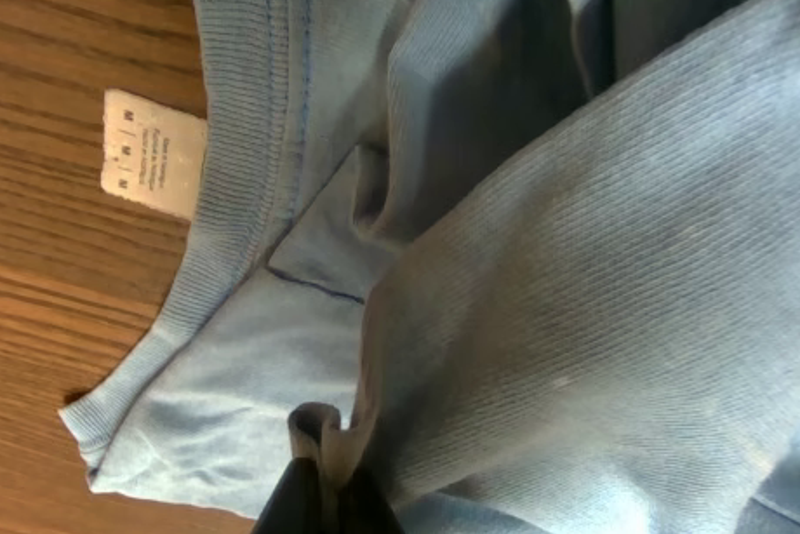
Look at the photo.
1. Is the width of the white label over 4 cm? Write 1 for yes and 0 for no.
0
2. how far and which way, in camera directions (left/right, up/down, forward/back), is the ribbed hem at <247, 197> from the white label at <153, 138>?
2.0 cm to the right, 1.3 cm down, 0.5 cm forward
